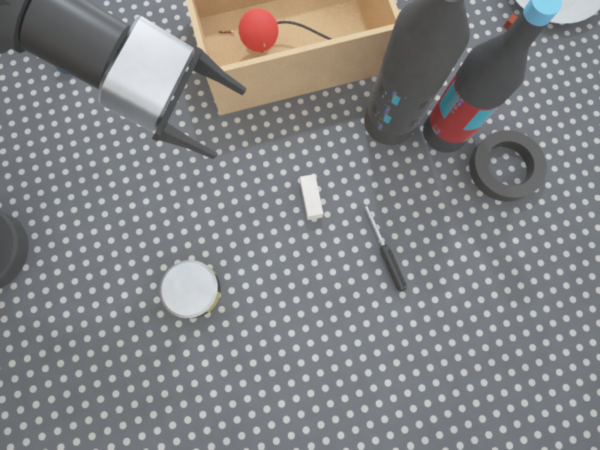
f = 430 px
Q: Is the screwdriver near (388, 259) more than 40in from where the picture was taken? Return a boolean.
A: false
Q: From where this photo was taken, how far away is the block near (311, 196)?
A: 26.4in
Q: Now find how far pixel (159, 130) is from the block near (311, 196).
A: 12.1in
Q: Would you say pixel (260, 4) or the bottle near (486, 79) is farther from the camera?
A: pixel (260, 4)
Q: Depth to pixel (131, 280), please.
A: 26.2in
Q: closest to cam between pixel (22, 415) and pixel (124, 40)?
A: pixel (124, 40)
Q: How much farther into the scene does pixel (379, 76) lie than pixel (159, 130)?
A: 7.2in
